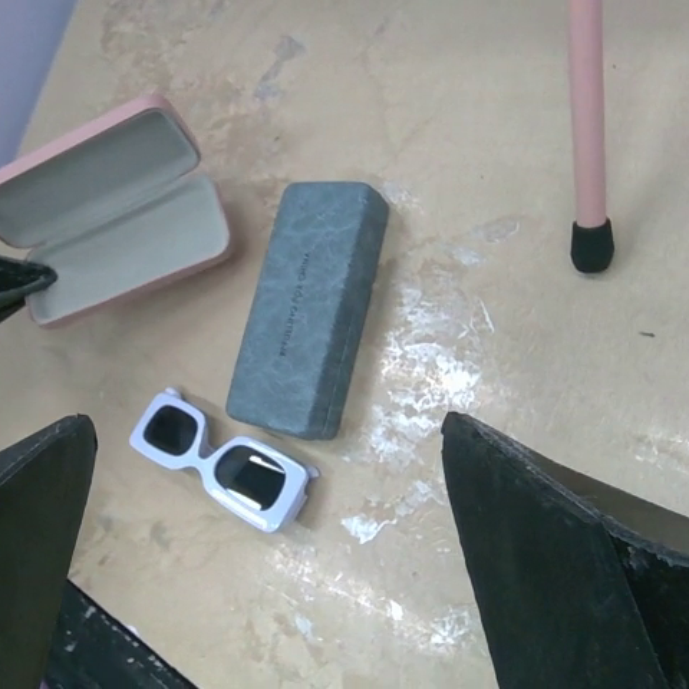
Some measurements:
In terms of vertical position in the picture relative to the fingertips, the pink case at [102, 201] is further up.
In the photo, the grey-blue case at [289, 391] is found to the right of the gripper.
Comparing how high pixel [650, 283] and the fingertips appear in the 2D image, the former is higher.
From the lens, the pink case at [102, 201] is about 45 cm away.
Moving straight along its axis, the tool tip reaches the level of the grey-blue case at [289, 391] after 16 cm.
